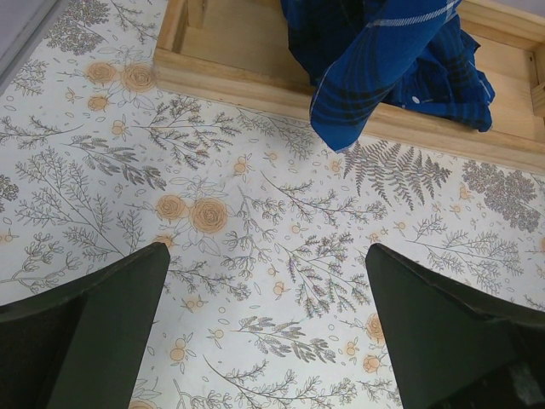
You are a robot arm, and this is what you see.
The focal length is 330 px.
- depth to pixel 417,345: 0.100 m
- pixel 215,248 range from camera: 0.346 m
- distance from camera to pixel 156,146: 0.362 m
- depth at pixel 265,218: 0.367 m
